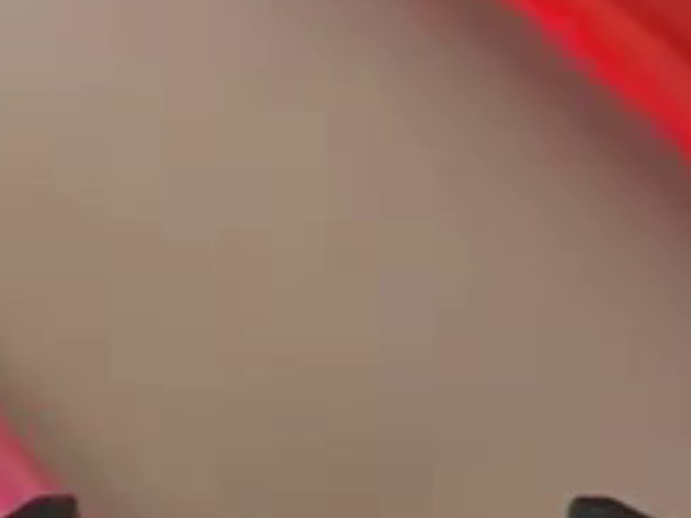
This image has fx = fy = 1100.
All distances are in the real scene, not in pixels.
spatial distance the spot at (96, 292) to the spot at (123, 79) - 39mm
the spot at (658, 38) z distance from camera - 199mm
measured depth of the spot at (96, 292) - 190mm
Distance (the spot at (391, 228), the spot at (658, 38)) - 56mm
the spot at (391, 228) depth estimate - 198mm
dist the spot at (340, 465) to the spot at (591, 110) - 77mm
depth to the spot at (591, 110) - 204mm
